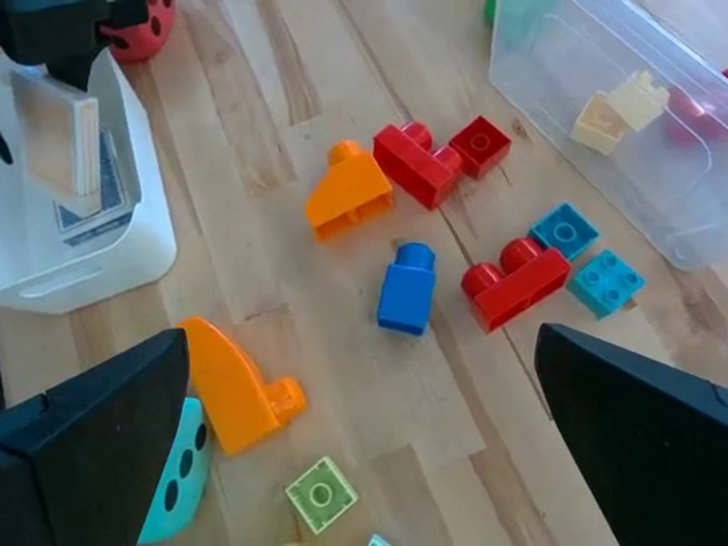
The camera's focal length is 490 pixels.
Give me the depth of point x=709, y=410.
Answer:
7.1 cm
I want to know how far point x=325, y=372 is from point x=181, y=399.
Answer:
25.1 cm
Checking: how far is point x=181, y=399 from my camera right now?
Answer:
9.8 cm
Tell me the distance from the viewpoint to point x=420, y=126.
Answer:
37.3 cm
